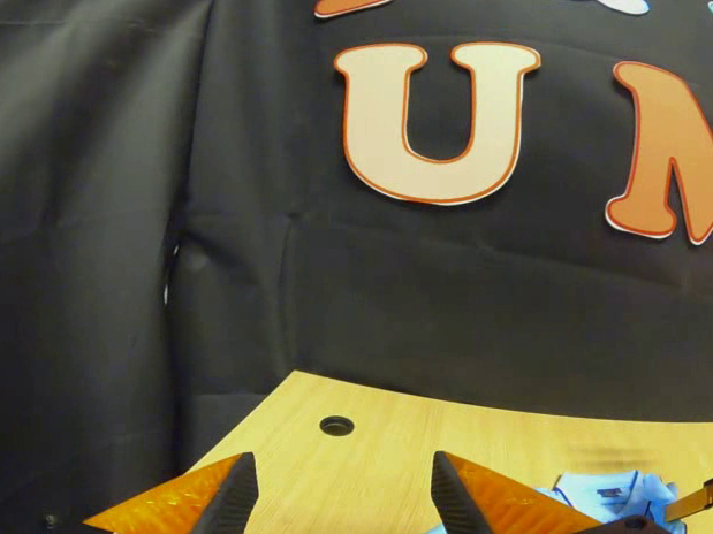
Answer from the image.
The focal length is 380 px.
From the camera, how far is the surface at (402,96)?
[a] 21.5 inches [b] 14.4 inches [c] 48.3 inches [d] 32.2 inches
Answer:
a
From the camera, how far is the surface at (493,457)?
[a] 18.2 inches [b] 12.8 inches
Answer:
a
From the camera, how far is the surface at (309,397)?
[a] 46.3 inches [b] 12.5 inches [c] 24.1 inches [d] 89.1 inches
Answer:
c
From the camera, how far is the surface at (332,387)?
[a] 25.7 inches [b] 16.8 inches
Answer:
a
